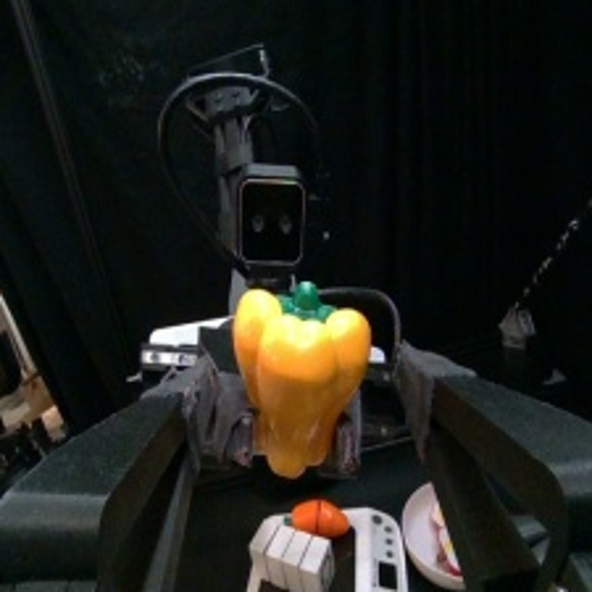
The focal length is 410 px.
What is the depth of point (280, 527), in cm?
50.5
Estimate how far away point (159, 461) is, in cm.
9.8
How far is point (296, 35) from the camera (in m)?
0.668
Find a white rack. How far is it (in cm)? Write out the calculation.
Pixel: (322, 590)
Endpoints: (253, 538), (333, 578)
Span in the image = √((333 - 253)² + (578 - 538)²) = 89 px
Actual span ≈ 10.0 cm
Depth = focal length · actual span / span in the image = 410 · 10.0 / 89 = 46.1 cm
